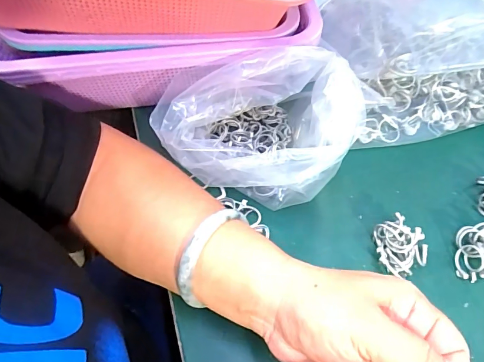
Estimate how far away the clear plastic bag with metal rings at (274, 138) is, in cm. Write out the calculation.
Endpoints: (149, 120), (364, 119)
Actual size ≈ 18.9 cm
Apparent size = √((364 - 149)² + (120 - 119)²) = 215 px
Focal length ≈ 360 px
Distance = focal length × actual size / apparent size = 360 × 18.9 / 215 = 31.6 cm
